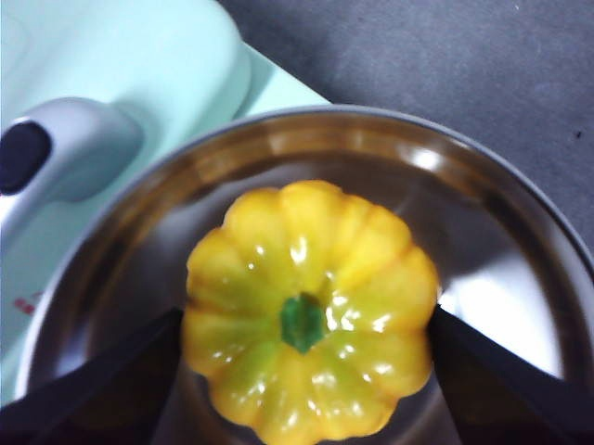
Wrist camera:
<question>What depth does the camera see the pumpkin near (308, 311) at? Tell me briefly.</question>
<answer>From where the picture was taken, the pumpkin near (308, 311) is about 9.9 centimeters away.</answer>
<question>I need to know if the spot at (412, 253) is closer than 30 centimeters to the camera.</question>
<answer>Yes</answer>
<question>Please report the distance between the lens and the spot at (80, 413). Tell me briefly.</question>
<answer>The z-distance from the camera to the spot at (80, 413) is 7.5 centimeters.</answer>
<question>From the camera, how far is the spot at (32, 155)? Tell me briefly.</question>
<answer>The range from the camera to the spot at (32, 155) is 12.5 centimeters.</answer>
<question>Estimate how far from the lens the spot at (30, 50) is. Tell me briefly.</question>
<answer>Seen from the camera, the spot at (30, 50) lies at a depth of 16.7 centimeters.</answer>
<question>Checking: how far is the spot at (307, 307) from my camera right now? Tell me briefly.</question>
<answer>In camera coordinates, the spot at (307, 307) has a depth of 10.0 centimeters.</answer>
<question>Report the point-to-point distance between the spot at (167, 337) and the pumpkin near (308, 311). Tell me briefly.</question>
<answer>The Euclidean distance from the spot at (167, 337) to the pumpkin near (308, 311) measures 3.9 centimeters.</answer>
